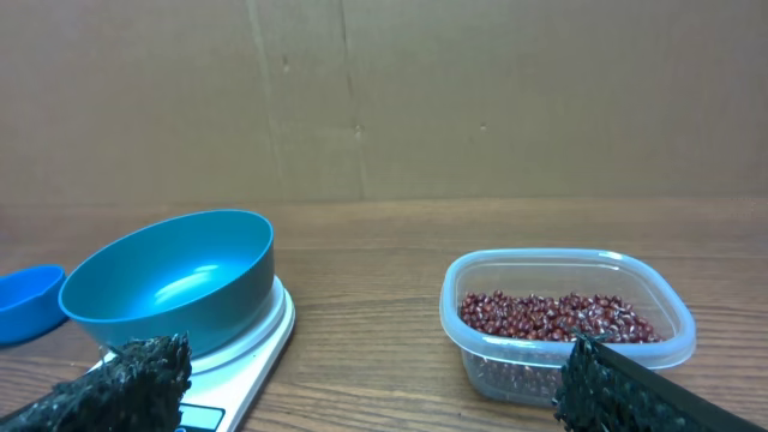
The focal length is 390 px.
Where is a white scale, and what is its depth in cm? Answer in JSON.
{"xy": [231, 371], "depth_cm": 31.1}
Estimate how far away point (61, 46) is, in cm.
65.3
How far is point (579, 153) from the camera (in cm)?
56.2
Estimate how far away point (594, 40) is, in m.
0.502
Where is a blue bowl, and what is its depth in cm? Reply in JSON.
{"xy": [180, 277], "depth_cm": 39.7}
